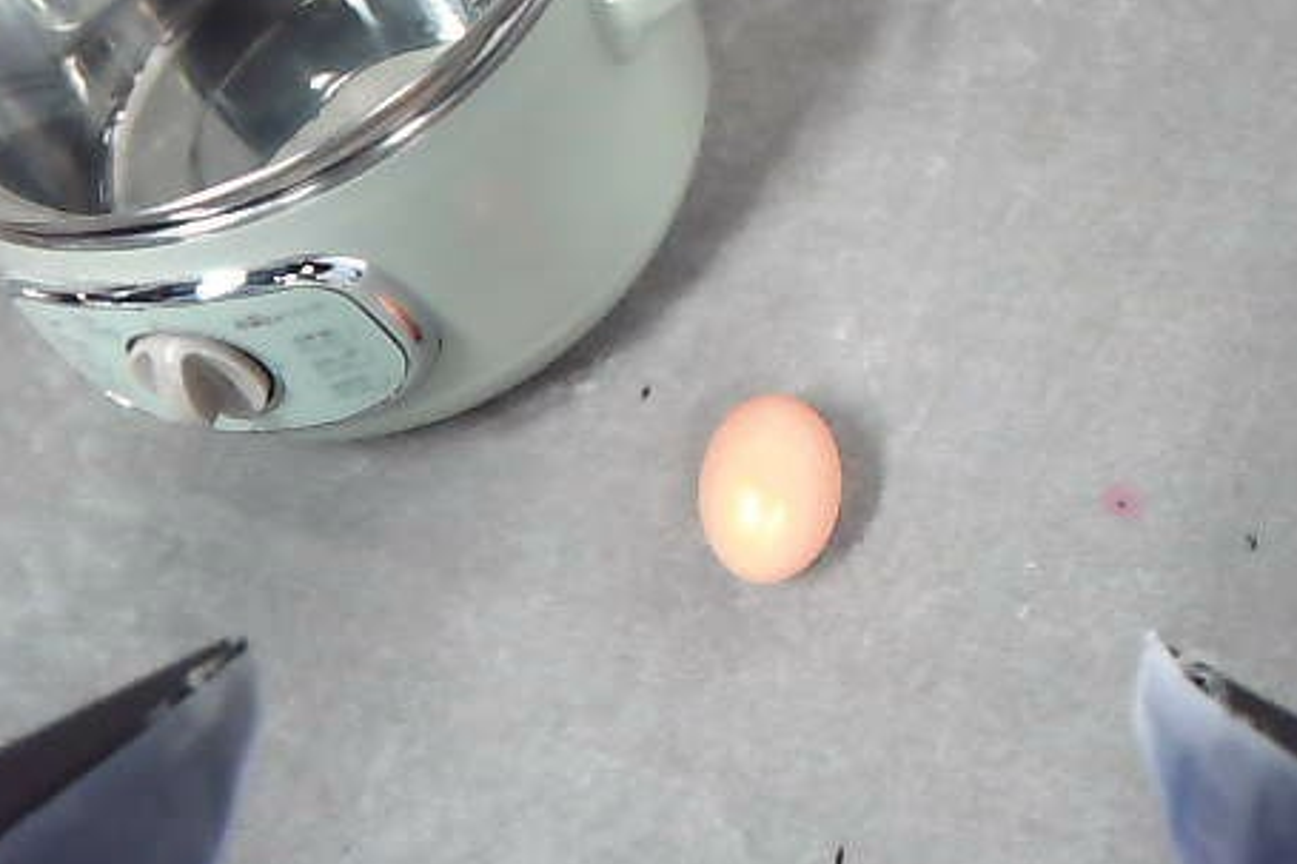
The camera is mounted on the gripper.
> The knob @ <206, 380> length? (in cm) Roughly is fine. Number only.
4
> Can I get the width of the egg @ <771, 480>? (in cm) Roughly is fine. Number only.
4
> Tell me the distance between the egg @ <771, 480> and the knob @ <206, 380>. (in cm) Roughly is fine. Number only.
16
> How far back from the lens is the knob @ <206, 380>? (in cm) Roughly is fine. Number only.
37
